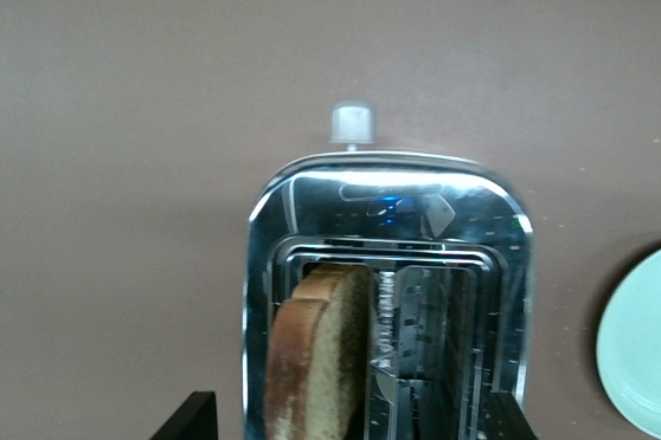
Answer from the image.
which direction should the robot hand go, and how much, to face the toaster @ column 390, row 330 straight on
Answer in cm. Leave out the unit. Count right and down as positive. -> [+1.4, -0.2]
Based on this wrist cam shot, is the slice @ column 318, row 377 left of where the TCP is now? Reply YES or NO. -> YES
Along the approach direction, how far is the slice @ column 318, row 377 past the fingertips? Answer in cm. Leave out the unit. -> 4.3
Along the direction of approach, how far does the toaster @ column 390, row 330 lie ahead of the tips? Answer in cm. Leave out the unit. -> 7.4
